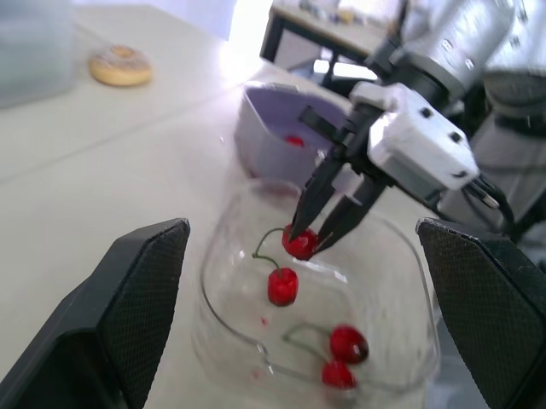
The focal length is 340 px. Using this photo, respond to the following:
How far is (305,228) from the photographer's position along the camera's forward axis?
0.245 m

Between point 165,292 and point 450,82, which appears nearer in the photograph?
point 165,292

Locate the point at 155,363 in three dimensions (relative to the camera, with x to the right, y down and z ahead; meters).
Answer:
(-0.026, 0.035, 0.073)

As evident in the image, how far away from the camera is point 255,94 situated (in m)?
0.432

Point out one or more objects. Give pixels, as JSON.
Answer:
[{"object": "purple colander", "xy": [281, 128]}]

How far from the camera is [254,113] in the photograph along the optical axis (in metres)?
0.364

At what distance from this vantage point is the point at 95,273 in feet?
0.212

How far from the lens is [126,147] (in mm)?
371

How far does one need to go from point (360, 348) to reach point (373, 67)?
20.0 centimetres

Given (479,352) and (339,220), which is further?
(339,220)

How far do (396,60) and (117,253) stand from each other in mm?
213

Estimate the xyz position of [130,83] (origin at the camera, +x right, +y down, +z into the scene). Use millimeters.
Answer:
(-204, -172, 473)

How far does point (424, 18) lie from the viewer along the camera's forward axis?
0.208 meters

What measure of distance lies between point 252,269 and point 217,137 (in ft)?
0.711

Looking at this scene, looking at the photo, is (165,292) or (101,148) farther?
(101,148)

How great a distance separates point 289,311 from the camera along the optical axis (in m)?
0.274

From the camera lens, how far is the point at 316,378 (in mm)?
237

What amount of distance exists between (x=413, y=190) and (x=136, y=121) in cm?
36.2
